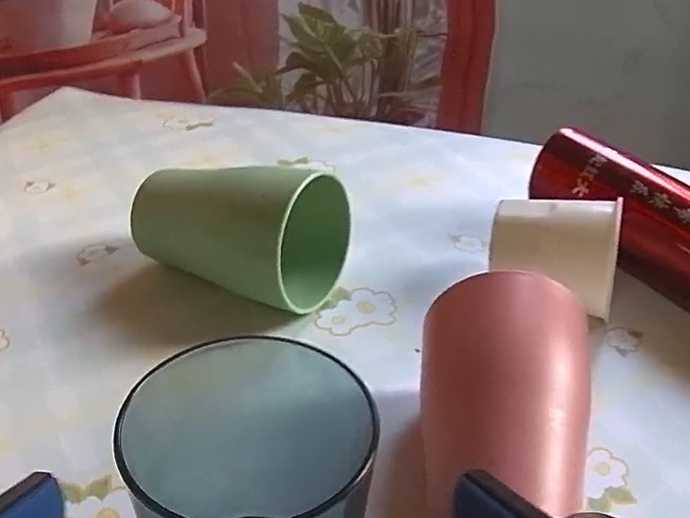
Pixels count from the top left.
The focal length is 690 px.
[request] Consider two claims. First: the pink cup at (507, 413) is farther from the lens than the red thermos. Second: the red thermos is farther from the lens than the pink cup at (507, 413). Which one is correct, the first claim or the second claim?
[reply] the second claim
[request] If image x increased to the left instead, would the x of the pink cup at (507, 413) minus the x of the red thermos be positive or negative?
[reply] positive
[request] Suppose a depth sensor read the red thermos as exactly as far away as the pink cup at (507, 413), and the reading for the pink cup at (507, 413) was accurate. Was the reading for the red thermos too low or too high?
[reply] too low
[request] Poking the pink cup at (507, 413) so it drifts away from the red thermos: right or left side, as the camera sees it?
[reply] right
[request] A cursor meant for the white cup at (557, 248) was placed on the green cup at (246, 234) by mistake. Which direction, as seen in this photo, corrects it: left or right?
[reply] right
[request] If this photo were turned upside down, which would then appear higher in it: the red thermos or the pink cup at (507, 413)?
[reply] the pink cup
